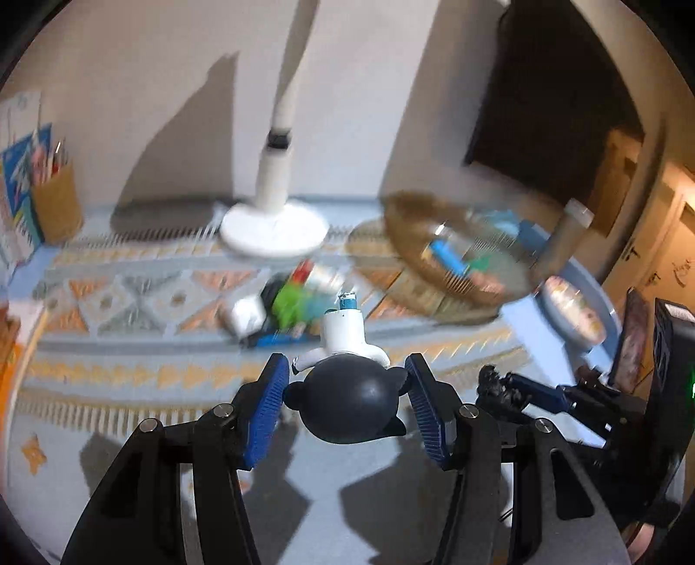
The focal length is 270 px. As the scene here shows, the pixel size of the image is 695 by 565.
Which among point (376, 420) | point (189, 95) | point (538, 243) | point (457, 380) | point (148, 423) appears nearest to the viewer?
point (148, 423)

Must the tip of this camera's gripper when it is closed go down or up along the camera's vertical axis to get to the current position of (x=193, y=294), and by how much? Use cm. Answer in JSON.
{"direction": "up", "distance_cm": 3.1}

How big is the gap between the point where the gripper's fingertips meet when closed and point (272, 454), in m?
0.107

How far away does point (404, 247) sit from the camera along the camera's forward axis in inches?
12.03

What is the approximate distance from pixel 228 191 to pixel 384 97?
31.3 cm

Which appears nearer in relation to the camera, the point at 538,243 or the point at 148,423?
the point at 148,423

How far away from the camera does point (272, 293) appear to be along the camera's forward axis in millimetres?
253

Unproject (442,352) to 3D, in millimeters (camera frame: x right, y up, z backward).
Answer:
(109, -69, -277)

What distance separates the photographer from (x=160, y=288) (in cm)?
25.3

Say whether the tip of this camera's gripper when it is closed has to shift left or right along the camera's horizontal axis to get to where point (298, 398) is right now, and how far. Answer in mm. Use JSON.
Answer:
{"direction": "left", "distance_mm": 18}

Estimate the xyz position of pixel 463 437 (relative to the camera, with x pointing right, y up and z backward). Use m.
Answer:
(0.035, -0.044, -0.065)

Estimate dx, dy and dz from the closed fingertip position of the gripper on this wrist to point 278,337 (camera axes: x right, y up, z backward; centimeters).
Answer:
(-6.0, -0.8, -10.5)

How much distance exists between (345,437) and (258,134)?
0.428 metres

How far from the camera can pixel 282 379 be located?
106 millimetres

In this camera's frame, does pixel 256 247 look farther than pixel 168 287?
Yes

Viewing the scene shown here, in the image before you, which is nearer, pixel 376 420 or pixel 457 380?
pixel 376 420

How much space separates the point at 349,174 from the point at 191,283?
1.072 feet

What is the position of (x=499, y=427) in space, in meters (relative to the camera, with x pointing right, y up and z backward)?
(0.049, -0.043, -0.066)

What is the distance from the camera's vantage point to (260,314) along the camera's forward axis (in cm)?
23.3

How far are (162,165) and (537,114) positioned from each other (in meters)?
0.677

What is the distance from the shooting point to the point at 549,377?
27.5cm

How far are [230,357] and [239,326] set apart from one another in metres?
0.030

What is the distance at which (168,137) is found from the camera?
30.8cm

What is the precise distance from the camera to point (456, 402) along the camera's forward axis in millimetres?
79

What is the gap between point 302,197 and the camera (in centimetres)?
46.0

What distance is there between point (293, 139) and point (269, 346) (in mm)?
330

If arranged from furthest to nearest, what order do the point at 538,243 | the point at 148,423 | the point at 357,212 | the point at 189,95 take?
the point at 538,243 → the point at 357,212 → the point at 189,95 → the point at 148,423
